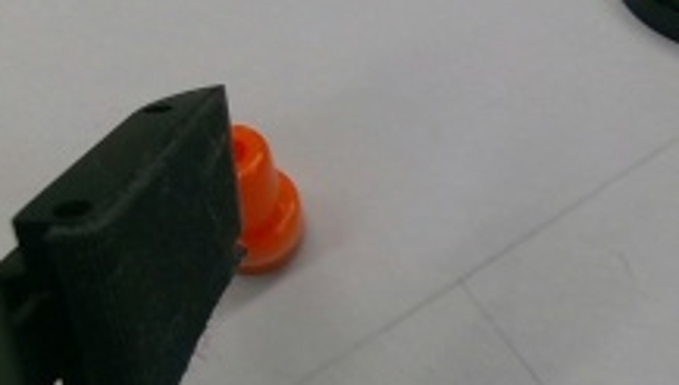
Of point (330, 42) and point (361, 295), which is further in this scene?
point (330, 42)

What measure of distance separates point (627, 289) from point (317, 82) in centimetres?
10.8

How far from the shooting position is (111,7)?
0.233 m

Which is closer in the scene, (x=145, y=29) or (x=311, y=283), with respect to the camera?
(x=311, y=283)

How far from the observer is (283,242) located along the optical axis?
17.2 centimetres

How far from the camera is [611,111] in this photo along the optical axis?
19.8 centimetres

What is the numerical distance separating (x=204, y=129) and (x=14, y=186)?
0.121 m

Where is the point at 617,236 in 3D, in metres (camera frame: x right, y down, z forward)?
(0.075, 0.012, 0.175)

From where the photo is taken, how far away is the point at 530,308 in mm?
166

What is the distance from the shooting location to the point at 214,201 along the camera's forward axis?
101 mm

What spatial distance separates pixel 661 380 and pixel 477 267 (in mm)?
53

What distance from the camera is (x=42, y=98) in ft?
0.704

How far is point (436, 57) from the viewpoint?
0.213 metres

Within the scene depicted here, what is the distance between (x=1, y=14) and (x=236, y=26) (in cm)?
7.5

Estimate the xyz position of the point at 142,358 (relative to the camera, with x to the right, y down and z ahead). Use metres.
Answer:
(-0.022, 0.019, 0.081)

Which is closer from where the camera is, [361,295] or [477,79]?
[361,295]

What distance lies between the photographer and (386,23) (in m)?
0.222
